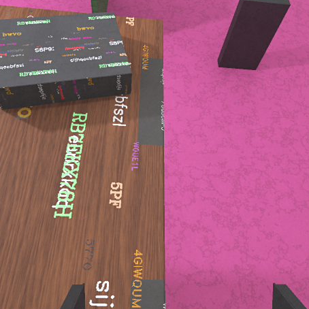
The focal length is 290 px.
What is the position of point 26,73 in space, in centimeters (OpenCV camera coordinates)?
(-19.1, -12.1, 43.5)

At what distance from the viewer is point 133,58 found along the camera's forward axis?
541mm

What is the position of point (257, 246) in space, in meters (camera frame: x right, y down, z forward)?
(0.468, 0.421, 1.336)

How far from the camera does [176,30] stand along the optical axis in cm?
204.5

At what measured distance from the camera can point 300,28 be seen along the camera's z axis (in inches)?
86.79

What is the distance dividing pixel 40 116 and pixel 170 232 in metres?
0.998

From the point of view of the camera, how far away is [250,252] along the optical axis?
1320 mm

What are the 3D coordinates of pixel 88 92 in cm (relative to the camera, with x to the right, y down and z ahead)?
(-10.6, -10.0, 47.0)

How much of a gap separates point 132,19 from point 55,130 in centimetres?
30.5

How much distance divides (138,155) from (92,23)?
0.252 m

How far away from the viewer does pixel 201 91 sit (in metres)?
1.782

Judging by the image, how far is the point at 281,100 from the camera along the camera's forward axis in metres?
1.811

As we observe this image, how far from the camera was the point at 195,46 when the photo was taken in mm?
1982

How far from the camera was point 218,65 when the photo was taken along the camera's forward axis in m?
1.890

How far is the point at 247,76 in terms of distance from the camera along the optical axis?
1.890m
